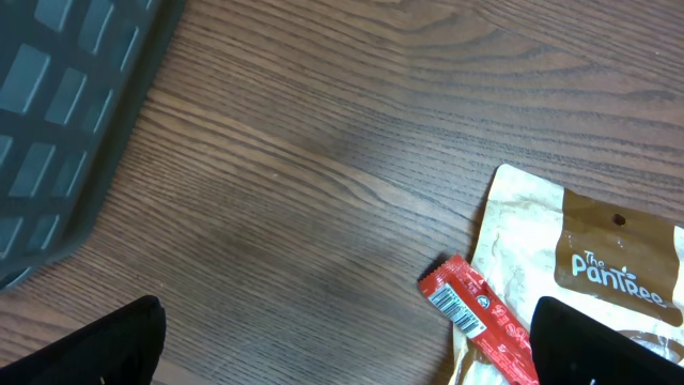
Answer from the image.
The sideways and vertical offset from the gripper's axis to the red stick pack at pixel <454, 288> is 6.7 cm to the right and 6.9 cm down.
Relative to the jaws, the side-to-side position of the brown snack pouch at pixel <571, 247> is 13.4 cm to the right.
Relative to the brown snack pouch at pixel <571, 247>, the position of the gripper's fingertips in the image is lower.
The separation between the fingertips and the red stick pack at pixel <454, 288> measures 13.1 cm.
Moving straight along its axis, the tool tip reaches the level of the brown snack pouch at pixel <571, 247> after 9.6 cm.
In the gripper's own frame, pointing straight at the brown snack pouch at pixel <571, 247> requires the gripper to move down.
